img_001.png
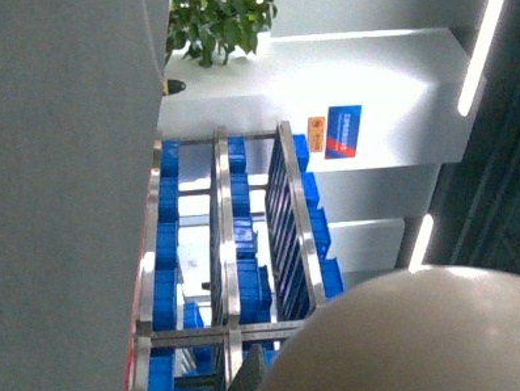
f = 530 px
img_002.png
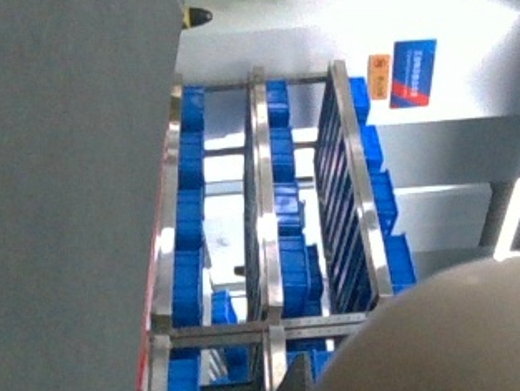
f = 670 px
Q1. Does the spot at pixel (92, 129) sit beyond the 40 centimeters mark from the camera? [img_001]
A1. yep

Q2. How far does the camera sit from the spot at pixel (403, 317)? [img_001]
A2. Its depth is about 7.8 centimeters.

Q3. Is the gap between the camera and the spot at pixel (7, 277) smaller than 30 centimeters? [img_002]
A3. nope

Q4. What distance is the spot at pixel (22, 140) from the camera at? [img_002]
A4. The spot at pixel (22, 140) sits about 45.1 centimeters away.

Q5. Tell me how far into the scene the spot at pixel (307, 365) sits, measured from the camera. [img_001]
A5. Estimated at 8.0 centimeters.

